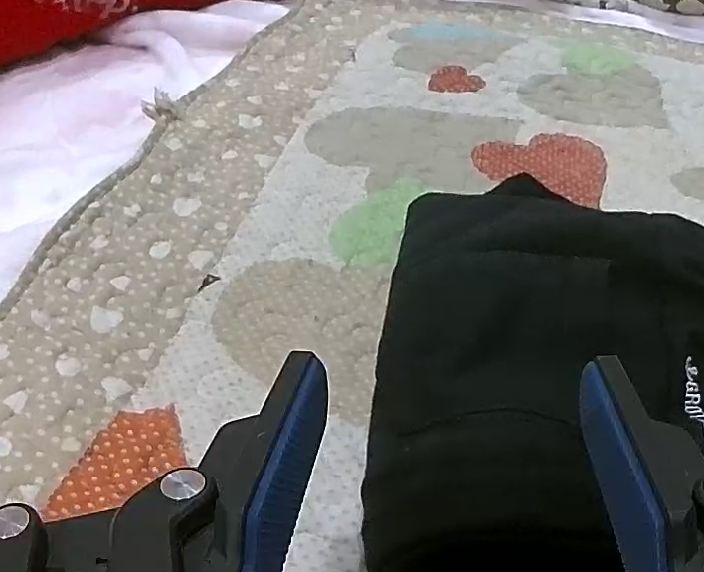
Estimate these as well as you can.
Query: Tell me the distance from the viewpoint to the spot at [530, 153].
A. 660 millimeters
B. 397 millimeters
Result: B
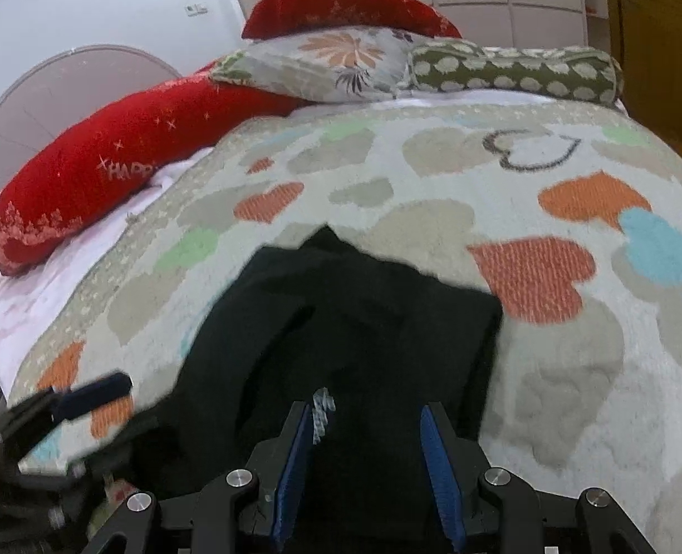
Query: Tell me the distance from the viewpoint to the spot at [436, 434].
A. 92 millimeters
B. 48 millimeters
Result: A
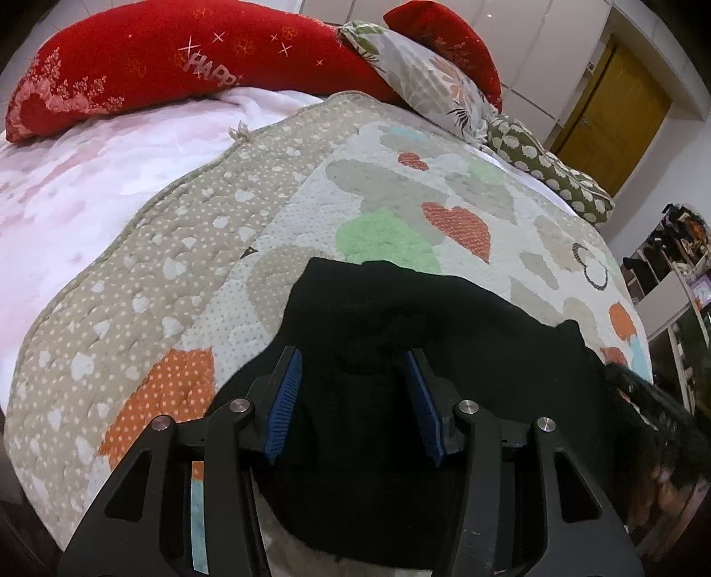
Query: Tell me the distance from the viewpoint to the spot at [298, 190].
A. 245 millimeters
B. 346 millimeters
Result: A
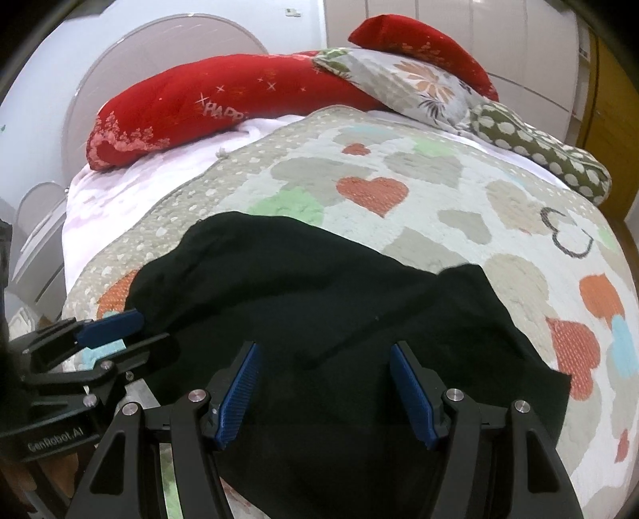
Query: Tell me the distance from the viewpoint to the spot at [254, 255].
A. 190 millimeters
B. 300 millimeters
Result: A
